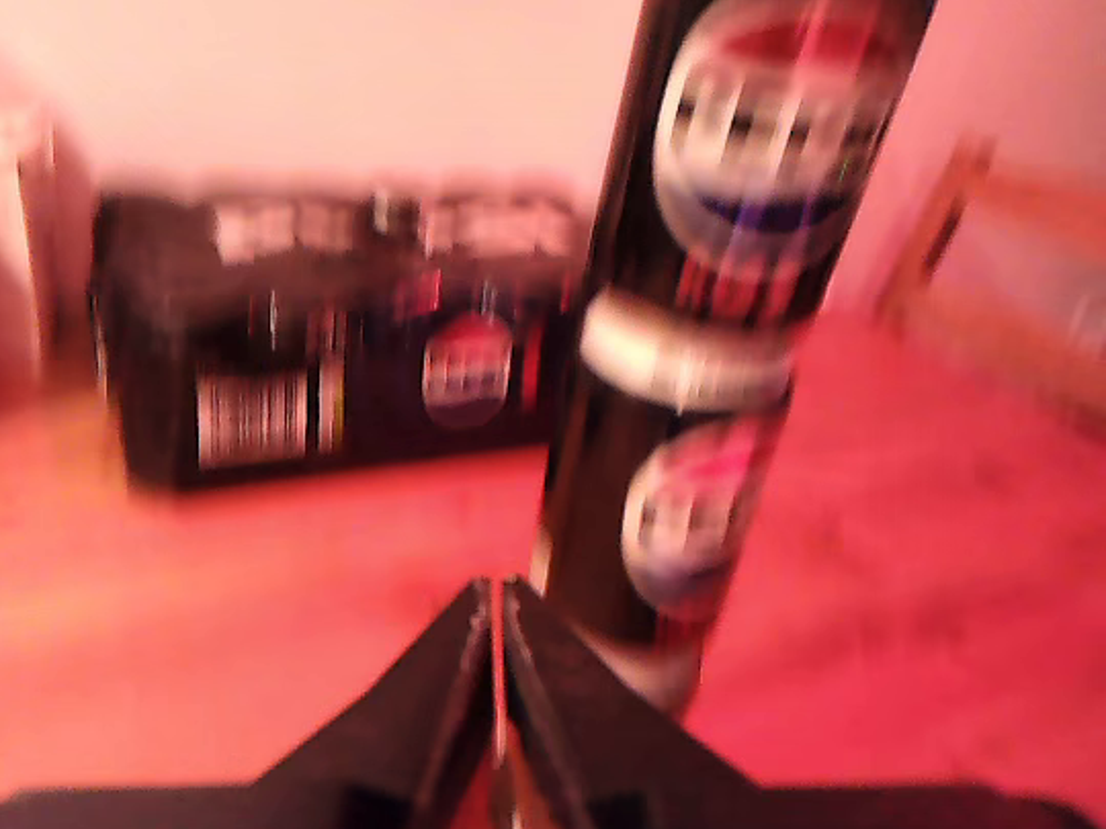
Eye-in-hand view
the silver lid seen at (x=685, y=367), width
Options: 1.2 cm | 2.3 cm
2.3 cm
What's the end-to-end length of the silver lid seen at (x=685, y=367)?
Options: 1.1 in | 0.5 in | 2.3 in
2.3 in
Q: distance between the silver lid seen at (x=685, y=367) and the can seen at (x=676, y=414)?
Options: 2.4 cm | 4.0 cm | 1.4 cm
1.4 cm
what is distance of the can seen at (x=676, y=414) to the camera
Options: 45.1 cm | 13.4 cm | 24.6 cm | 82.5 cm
24.6 cm
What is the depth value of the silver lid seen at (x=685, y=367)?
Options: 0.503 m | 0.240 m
0.240 m
